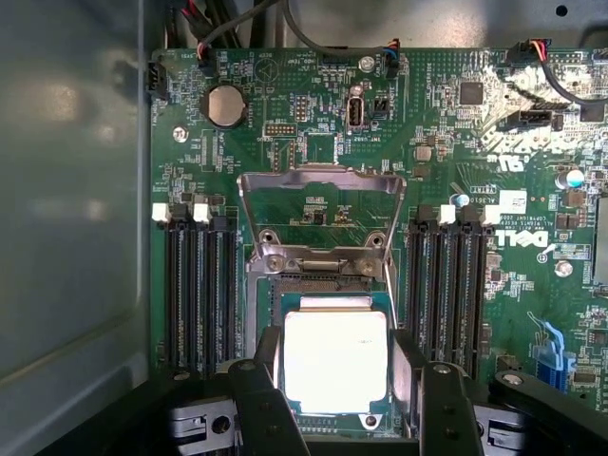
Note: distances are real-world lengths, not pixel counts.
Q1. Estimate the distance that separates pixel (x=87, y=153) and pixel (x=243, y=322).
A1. The actual distance between pixel (x=87, y=153) and pixel (x=243, y=322) is close to 10.7 cm.

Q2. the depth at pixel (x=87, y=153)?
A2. Seen from the camera, pixel (x=87, y=153) lies at a depth of 14.8 cm.

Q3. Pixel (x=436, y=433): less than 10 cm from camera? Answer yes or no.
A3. yes

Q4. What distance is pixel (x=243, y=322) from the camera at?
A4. The range from the camera to pixel (x=243, y=322) is 19.5 cm.

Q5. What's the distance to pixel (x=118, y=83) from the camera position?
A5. The scene depth at pixel (x=118, y=83) is 16.7 cm.

